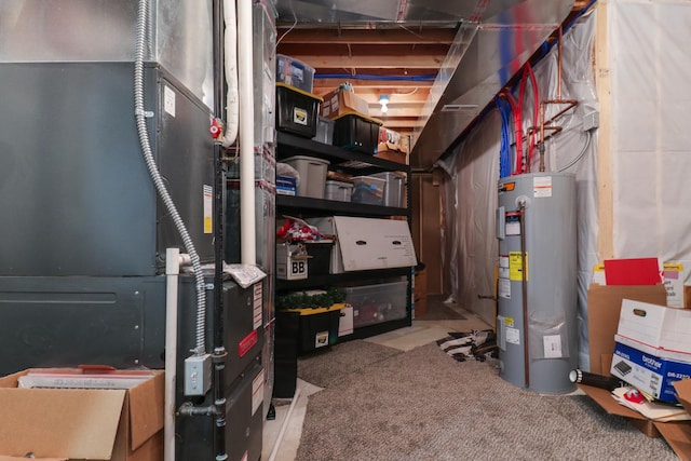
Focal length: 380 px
Input: Distance of the cardboard box seen at x=367, y=243 from the lens? (in meters)
Output: Roughly 2.88 m.
Input: What is the true 3D distance from the copper pipe seen at x=559, y=65 to the cardboard box seen at x=367, y=243? (in meters)
Output: roughly 1.67 m
Input: Which is at less depth: the white storage bin seen at x=377, y=302 or the spot at pixel x=595, y=75?
Output: Looks like the spot at pixel x=595, y=75.
Input: How far from the camera would you say the copper pipe seen at x=559, y=65 is? (in meters)
Output: Somewhere near 2.21 m.
Input: Could you estimate how far the water heater pipe seen at x=525, y=289 is from the camera? (in meters)
Output: Somewhere near 2.01 m.
